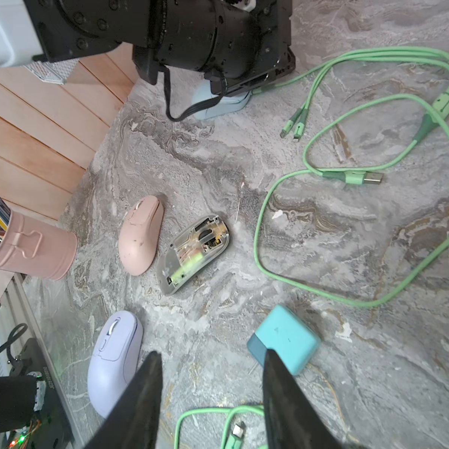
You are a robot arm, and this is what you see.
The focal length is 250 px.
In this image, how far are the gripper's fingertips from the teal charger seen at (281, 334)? 12.4 cm
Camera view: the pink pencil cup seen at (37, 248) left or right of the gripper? left
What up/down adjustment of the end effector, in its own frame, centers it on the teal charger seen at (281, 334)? down 7.8 cm
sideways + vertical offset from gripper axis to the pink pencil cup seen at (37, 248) left 30.0 cm; down 14.0 cm
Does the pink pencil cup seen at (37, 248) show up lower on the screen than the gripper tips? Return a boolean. false
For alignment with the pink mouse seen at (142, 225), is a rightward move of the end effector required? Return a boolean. false
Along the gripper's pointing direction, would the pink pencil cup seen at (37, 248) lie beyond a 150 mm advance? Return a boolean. true
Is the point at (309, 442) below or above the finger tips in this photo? below
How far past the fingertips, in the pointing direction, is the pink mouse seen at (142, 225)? 24.1 cm
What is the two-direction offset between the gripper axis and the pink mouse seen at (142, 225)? left 10.0 cm; down 7.0 cm
